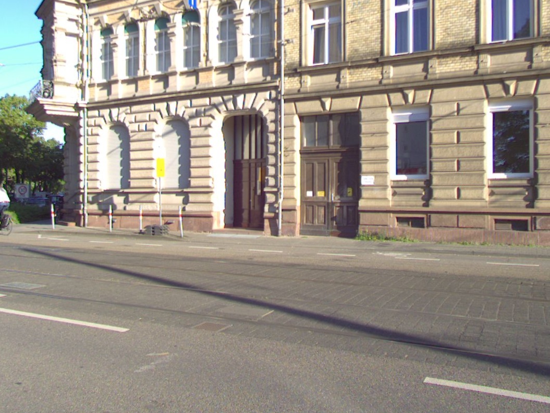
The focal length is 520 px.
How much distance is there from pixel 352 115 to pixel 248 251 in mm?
7938

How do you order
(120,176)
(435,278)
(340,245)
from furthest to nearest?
(120,176) → (340,245) → (435,278)

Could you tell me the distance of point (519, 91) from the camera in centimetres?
1435

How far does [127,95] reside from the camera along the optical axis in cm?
2019

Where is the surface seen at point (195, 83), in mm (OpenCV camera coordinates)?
(-2942, -4402, 18827)

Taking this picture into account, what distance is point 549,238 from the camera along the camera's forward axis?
14100 millimetres

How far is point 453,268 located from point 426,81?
20.8 feet

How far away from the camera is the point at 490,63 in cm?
1471

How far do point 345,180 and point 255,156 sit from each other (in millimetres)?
3859

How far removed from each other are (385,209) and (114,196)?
10.8m

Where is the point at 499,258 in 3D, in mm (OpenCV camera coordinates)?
(5279, 1188, 12858)

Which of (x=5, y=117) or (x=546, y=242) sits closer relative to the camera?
(x=546, y=242)

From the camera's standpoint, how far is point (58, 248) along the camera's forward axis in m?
14.6

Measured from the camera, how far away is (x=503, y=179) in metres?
14.7

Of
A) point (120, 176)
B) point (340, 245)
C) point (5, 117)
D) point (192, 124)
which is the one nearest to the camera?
point (340, 245)

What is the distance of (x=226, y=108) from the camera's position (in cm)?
1811

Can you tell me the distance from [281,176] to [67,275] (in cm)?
899

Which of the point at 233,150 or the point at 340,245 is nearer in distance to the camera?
the point at 340,245

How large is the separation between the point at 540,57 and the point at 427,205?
4774 millimetres

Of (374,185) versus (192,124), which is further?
(192,124)

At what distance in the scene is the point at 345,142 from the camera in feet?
54.7

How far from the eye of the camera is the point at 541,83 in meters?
14.1

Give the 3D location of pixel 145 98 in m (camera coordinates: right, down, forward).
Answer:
(-4.96, -4.00, 19.40)
